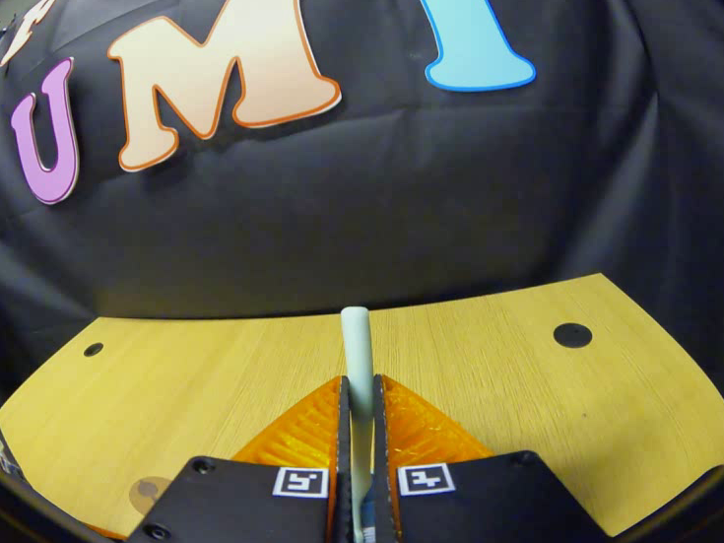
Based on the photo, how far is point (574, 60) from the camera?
292mm

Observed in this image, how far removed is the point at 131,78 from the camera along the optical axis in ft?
0.962

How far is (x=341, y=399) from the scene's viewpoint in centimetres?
12.4

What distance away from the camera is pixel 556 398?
25.1 centimetres

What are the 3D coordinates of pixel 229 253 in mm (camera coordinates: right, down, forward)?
(-201, -27, 447)

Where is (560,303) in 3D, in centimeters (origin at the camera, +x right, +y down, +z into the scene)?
(28.9, 5.8, 39.4)

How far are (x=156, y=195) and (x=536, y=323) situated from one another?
585 mm

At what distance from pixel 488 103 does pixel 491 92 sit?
0.021 metres

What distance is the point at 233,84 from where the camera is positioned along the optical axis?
321mm

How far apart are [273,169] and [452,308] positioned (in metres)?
0.335

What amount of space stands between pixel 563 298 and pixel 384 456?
1.425ft

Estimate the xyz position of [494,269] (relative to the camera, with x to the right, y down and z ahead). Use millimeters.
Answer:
(209, -1, 466)

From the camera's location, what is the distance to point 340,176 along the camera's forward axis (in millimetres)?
391

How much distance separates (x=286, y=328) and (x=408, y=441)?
0.406 m

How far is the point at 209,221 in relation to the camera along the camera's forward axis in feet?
1.374

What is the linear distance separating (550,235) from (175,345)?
0.651 metres

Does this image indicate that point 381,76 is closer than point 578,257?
Yes

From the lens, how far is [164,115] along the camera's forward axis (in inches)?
13.11

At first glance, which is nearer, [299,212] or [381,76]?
[381,76]

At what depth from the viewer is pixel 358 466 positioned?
0.125m
